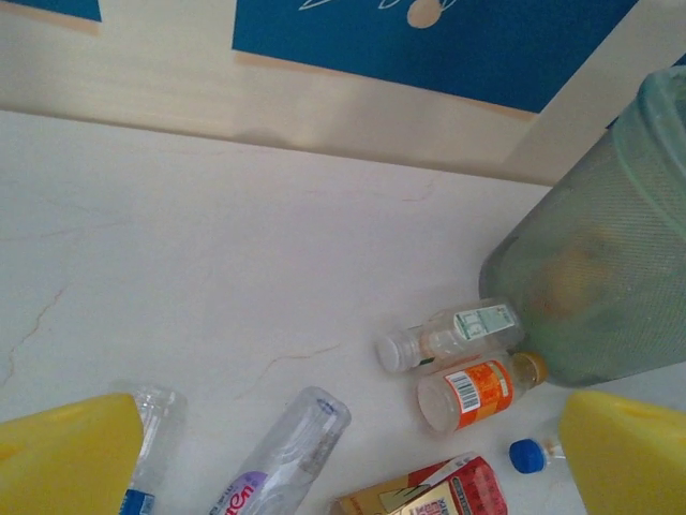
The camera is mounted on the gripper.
Which of the two, the purple-and-white label or the barcoded orange bottle, is farther from the gripper's fingertips right now? -> The barcoded orange bottle
Which way across the photo must the white cap at pixel column 399, row 348 be dragged so that it reaches the purple-and-white label? Answer right or left. -> Left
If you start at the purple-and-white label and move toward the white cap at pixel column 399, row 348 in the picture, do you go down or up? -> Up
gripper goes 50 centimetres forward, fingertips past the white cap at pixel column 399, row 348? -> Yes
